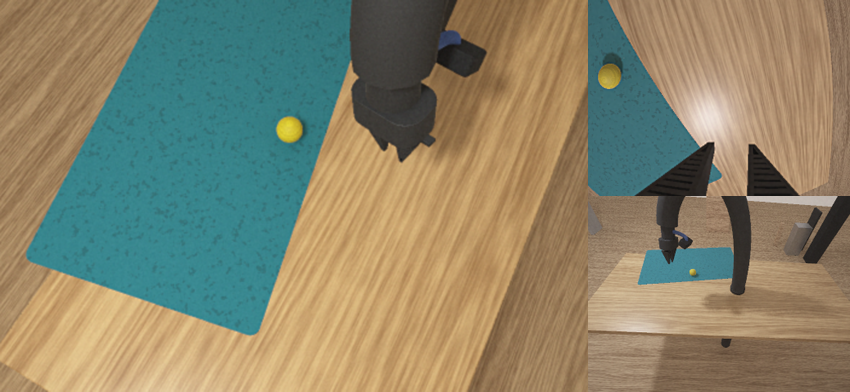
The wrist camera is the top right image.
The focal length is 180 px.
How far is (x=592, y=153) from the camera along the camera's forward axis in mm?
358

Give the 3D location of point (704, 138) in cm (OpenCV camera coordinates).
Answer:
(-3.0, 8.3, 36.6)

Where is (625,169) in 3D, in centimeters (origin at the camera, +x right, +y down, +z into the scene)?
(-23.3, 16.4, 38.0)

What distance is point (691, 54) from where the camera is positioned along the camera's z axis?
30.3 cm

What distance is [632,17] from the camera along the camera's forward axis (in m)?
0.27

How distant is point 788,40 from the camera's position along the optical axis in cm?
30.5

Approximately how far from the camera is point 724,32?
11.55 inches

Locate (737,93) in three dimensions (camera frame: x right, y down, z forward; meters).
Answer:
(0.033, -0.008, 0.335)

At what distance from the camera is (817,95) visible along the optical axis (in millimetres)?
351

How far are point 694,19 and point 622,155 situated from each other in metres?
0.32

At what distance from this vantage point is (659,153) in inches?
14.59

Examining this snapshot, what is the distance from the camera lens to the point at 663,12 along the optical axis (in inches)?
10.72

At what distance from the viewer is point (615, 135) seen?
346 mm

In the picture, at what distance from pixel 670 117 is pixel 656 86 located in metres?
0.07
